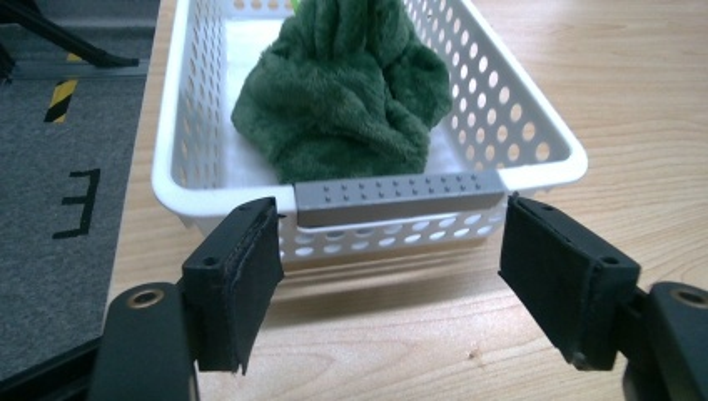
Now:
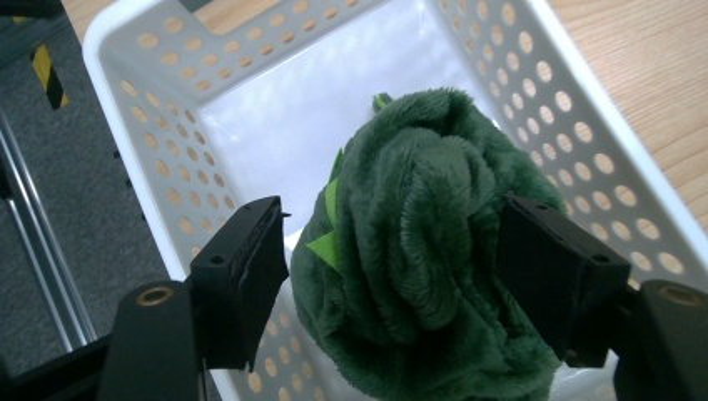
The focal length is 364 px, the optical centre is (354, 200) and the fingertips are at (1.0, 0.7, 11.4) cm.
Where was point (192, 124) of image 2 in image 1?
[220, 26]
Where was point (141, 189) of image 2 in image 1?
out of view
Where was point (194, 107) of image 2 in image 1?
[224, 18]
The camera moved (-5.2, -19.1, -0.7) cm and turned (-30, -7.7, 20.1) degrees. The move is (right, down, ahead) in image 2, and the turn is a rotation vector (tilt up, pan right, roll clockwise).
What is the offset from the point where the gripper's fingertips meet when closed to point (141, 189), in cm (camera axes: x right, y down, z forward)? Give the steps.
Match in image 1: out of view, so can't triangulate
Estimated depth: about 14.3 cm
Right of the camera = (x - centre x) * depth / focal length = (141 - 354) * 14.3 / 364 = -8.4 cm
Down from the camera = (y - centre y) * depth / focal length = (189 - 200) * 14.3 / 364 = -0.4 cm
From the fingertips = (right, down, depth) - fingertips = (-8.4, -0.4, 14.3) - (1.0, 0.7, 11.4) = (-9.4, -1.1, 2.9) cm
Between the fingers? no
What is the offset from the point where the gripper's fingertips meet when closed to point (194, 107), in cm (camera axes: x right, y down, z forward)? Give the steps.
Match in image 1: (224, 18)
Lens distortion: small
Corrected for the turn = (224, 18) rotated by (30, 7.7, -20.1) degrees = (107, -220)
Parallax in y = -220 - 107 = -327 px
Pixels from centre = -220 - 200 = -420 px
Depth = (focal length * move down - pixels from centre * move ahead) / parallax = (364 * (-19.1) - (-420) * (-0.7)) / (-327) = (-6952.4 - 294) / (-327) = -7246.4 / (-327) = 22.2 cm
Right of the camera = (x - centre x) * depth / focal length = (194 - 354) * 22.2 / 364 = -9.8 cm
Down from the camera = (y - centre y) * depth / focal length = (107 - 200) * 22.2 / 364 = -5.7 cm
From the fingertips = (right, down, depth) - fingertips = (-9.8, -5.7, 22.2) - (1.0, 0.7, 11.4) = (-10.8, -6.4, 10.8) cm
Between the fingers? no
